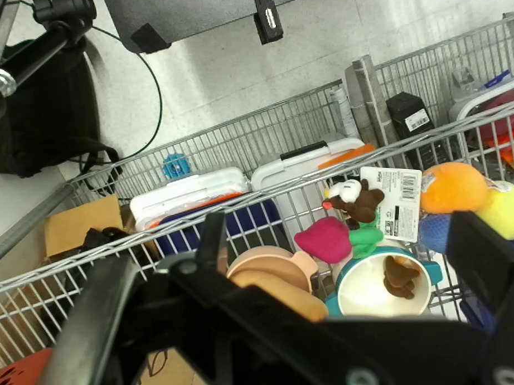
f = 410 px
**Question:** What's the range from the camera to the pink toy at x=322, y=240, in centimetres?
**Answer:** About 54.6 centimetres.

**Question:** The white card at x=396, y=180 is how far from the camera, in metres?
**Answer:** It's 0.529 metres away.

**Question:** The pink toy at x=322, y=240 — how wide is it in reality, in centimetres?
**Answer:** Somewhere near 6.3 centimetres.

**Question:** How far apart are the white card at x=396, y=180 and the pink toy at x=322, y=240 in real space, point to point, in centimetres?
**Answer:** Roughly 12.5 centimetres in a straight line.

